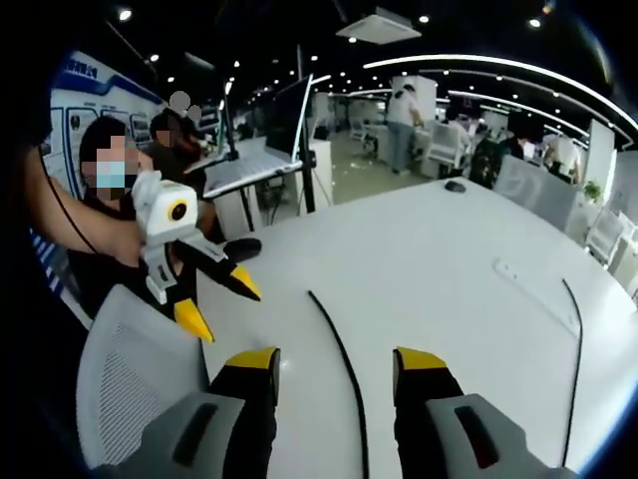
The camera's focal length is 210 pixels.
- From the camera's point of view, is the spot at pixel (360, 121) or the spot at pixel (166, 283) farther away?
(A) the spot at pixel (166, 283) (B) the spot at pixel (360, 121)
- B
- Does the spot at pixel (306, 188) fall at a range of less than 20 in from the camera?
(A) No (B) Yes
- A
- Distance of the spot at pixel (316, 355) from the lens?
(A) 10 in (B) 6 in (C) 19 in
- A
- I'm trying to tell which is farther from the camera, the spot at pixel (259, 96) or the spot at pixel (321, 193).
(A) the spot at pixel (259, 96) (B) the spot at pixel (321, 193)
- A
- what depth is the spot at pixel (361, 426) at
(A) 13 in (B) 7 in (C) 4 in (D) 2 in
- B
- Please determine how far apart the spot at pixel (321, 193) and the spot at pixel (259, 96) are.
(A) 241 in (B) 131 in
- B
